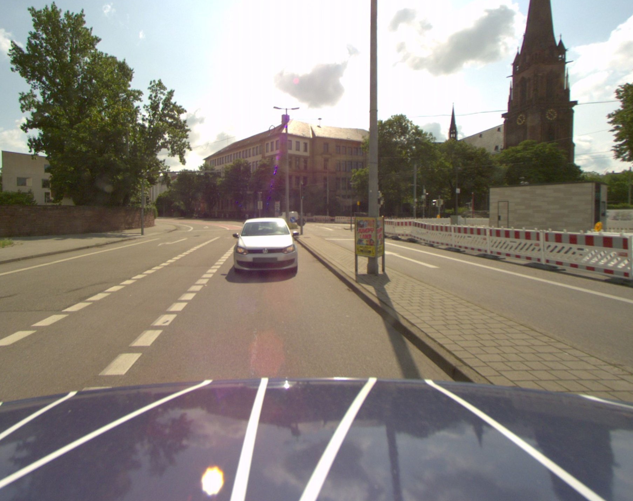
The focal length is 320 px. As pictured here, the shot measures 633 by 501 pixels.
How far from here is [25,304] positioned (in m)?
5.63

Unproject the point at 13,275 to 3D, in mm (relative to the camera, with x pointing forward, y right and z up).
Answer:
(8427, -9175, -809)

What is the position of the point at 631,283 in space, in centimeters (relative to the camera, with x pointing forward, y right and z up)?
(810, 654, -62)

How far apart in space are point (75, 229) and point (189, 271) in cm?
2085

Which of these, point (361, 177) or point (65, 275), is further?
point (361, 177)

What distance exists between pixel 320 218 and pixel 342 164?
2710 cm

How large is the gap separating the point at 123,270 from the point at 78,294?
2959 millimetres

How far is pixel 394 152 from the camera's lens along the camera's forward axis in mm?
60912

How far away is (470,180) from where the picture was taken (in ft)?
212

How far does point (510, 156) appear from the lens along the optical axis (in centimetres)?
8264

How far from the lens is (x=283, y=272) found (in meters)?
9.12

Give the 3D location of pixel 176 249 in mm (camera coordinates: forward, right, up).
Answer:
(14861, -6959, 14)

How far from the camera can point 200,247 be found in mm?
15729

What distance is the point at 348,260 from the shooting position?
10.5 m

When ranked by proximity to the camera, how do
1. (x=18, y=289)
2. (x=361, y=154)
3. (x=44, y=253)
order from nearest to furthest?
(x=18, y=289) → (x=44, y=253) → (x=361, y=154)

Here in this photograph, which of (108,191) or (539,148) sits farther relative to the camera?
(539,148)

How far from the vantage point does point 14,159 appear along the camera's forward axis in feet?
193

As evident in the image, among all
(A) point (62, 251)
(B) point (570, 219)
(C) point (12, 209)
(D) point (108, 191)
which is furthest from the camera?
(D) point (108, 191)

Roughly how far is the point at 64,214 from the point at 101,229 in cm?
388

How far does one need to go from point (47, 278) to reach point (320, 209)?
200 ft

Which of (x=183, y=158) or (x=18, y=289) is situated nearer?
(x=18, y=289)

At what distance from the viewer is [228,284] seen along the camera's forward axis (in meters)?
7.54

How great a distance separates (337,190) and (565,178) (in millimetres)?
49607
